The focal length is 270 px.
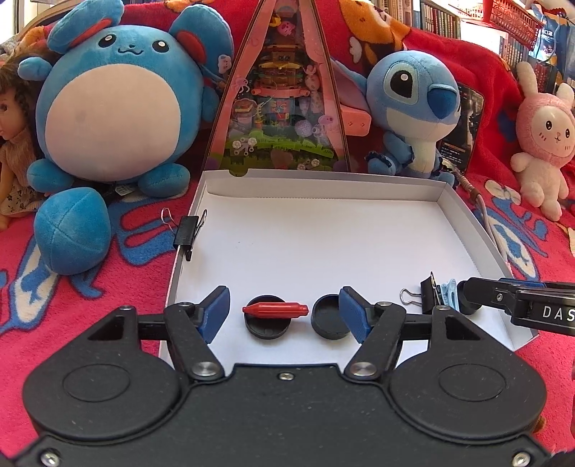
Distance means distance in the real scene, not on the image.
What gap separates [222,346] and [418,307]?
0.541 ft

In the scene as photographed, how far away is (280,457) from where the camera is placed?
3.4cm

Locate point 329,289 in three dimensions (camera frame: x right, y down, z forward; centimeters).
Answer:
(3.6, 5.2, 21.7)

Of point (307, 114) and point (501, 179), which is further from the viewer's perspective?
point (501, 179)

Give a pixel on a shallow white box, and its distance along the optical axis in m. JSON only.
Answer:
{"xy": [323, 187], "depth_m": 0.297}

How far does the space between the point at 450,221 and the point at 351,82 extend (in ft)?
0.72

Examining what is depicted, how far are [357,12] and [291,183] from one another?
10.86 inches

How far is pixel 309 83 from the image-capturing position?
10.42 inches

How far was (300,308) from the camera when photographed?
0.599 feet

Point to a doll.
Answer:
(14, 143)

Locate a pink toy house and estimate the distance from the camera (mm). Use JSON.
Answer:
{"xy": [283, 108], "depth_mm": 283}

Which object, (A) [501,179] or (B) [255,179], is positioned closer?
(B) [255,179]

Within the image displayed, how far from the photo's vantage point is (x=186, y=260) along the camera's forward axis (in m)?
0.21

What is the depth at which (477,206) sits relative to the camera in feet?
1.10

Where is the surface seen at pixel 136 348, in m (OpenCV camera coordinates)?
(-0.042, 0.035, 0.062)

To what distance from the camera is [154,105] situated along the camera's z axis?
0.705ft

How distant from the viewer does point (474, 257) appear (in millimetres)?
249

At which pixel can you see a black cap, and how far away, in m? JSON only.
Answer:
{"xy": [268, 325], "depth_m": 0.183}

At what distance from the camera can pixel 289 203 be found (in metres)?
0.29

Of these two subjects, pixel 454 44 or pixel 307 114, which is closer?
pixel 307 114

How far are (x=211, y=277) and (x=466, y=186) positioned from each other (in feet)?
1.32
